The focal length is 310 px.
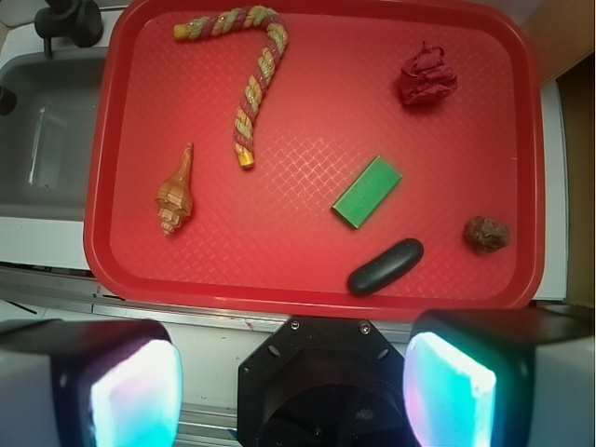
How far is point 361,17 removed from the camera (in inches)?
12.17

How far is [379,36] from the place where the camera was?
12.11 inches

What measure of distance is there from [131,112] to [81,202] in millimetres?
111

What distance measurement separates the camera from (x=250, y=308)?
27.8cm

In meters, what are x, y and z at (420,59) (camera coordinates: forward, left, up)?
(0.274, -0.127, 0.156)

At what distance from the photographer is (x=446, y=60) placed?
303 millimetres

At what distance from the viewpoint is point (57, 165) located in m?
0.33

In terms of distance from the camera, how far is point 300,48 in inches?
12.14

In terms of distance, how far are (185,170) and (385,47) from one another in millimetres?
239

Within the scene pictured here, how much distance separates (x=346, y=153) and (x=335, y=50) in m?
0.11

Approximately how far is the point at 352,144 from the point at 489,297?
0.651ft

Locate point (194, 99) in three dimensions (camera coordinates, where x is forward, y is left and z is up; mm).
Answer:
(309, 91, 132)

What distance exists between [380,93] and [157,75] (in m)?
0.23

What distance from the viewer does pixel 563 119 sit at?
11.49 inches

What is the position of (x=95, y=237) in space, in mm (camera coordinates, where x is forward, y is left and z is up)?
(289, 181, -9)

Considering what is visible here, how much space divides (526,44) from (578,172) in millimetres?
142

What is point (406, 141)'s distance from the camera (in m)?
0.30

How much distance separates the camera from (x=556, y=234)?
11.26 inches
